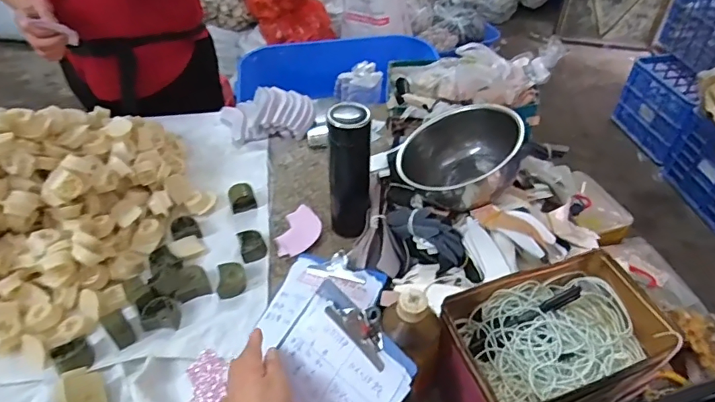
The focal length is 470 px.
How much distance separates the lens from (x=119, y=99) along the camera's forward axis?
999mm

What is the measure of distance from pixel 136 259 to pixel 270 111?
0.397 metres

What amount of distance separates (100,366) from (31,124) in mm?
357

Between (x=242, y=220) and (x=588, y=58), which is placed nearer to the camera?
(x=242, y=220)

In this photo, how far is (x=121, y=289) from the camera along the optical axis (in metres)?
0.696

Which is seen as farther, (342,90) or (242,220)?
(342,90)

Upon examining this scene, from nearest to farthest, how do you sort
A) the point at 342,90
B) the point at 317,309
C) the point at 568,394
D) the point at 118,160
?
the point at 568,394, the point at 317,309, the point at 118,160, the point at 342,90

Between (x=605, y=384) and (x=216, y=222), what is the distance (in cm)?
60.9

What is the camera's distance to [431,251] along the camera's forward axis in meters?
0.724

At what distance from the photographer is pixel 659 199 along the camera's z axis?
1.779 meters

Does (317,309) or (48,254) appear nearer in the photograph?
(317,309)

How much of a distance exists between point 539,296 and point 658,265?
0.843 meters

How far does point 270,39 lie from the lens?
218.2cm

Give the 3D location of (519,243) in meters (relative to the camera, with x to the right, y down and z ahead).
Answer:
(0.219, 0.057, 0.638)

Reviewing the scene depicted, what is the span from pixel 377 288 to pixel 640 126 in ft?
6.058

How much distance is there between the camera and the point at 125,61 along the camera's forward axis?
3.044 feet

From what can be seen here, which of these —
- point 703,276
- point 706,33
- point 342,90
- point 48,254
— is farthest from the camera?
point 706,33

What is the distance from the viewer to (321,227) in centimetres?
78.3

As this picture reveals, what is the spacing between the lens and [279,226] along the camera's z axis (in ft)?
2.614

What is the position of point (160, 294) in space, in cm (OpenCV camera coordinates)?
(-28.1, 13.3, 67.1)

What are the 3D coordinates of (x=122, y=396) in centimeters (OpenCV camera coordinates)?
(-28.6, 23.8, 57.3)

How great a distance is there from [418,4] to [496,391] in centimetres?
221.7

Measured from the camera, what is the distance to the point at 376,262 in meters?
0.705
